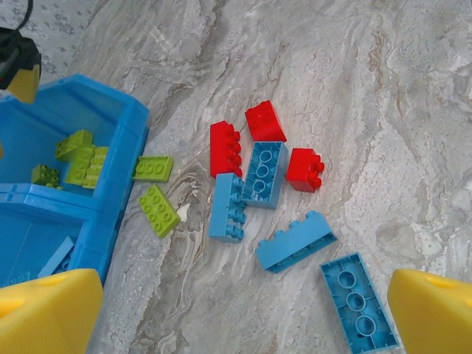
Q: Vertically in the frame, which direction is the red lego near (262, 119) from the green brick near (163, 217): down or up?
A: up
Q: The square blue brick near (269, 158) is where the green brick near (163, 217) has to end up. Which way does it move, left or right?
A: right
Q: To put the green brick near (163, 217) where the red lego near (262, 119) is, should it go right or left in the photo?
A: right
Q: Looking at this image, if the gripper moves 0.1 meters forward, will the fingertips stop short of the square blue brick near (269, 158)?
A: yes
